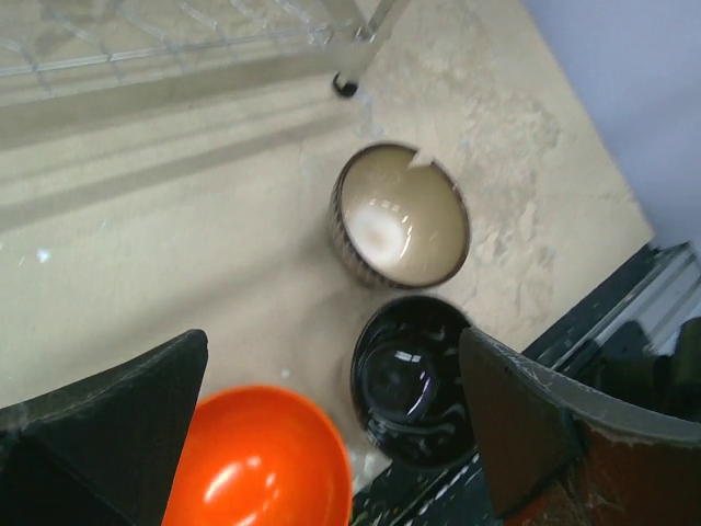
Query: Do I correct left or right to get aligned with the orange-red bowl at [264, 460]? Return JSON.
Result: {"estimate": "left"}
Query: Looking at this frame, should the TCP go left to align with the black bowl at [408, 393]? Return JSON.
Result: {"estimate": false}
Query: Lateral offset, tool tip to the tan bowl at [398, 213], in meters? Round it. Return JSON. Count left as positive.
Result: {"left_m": -0.04}
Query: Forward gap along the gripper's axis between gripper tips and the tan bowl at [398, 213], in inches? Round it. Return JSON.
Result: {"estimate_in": 8}
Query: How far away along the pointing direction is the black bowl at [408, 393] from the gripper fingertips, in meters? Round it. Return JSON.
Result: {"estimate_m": 0.06}
